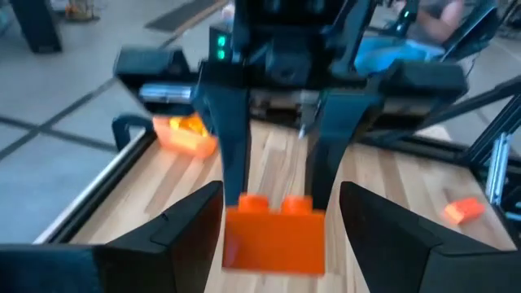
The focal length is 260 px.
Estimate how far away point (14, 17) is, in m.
2.882
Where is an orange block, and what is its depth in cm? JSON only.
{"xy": [273, 239], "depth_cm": 8.9}
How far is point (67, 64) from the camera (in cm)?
250.9
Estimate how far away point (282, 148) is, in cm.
59.3
